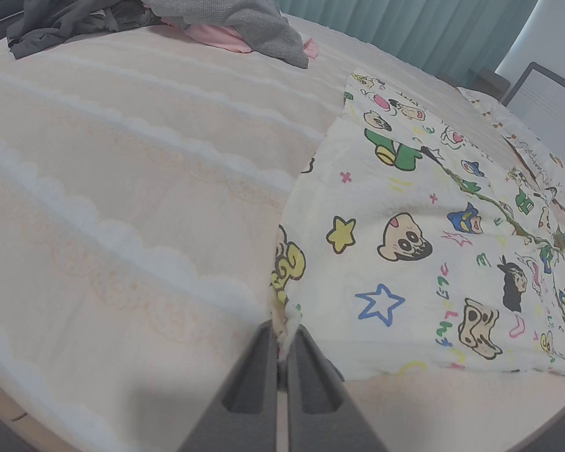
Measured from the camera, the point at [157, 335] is 7.7 cm away.
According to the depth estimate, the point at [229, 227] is 11.3 cm from the camera.
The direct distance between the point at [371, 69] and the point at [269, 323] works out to 59.2 cm.
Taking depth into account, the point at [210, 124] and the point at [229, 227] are 9.5 cm apart.
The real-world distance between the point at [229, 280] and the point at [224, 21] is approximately 36.2 cm.
